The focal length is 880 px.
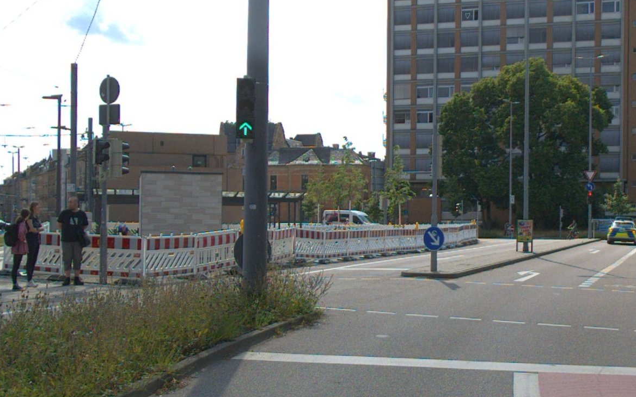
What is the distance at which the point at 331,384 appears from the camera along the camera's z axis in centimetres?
798

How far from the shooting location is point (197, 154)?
68.5 metres

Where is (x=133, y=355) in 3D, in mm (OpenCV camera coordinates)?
(-1585, 1293, 7714)

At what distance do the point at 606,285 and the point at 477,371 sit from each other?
1286cm

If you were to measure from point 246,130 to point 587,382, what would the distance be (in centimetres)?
596

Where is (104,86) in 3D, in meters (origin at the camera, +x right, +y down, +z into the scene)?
(-4.91, -2.45, 20.80)

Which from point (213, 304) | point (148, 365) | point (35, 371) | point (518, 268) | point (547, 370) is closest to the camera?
point (35, 371)

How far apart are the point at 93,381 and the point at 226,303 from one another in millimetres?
3272

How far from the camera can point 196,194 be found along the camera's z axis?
3076 cm

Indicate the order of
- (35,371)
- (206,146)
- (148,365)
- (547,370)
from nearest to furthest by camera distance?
(35,371)
(148,365)
(547,370)
(206,146)

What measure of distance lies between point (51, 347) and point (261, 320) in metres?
4.05

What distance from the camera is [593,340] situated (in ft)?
36.5

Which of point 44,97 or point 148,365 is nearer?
point 148,365

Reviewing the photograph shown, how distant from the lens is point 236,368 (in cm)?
864

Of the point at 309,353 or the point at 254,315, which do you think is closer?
the point at 309,353

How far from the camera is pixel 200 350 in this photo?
875 centimetres

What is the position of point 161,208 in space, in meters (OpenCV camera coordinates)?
(-5.31, 0.34, 30.47)

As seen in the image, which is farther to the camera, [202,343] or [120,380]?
[202,343]

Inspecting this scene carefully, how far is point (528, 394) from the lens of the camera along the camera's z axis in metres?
7.64

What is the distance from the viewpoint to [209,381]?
7.92 metres

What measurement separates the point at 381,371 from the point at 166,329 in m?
2.22

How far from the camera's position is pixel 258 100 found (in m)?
12.5

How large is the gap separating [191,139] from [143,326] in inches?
2400
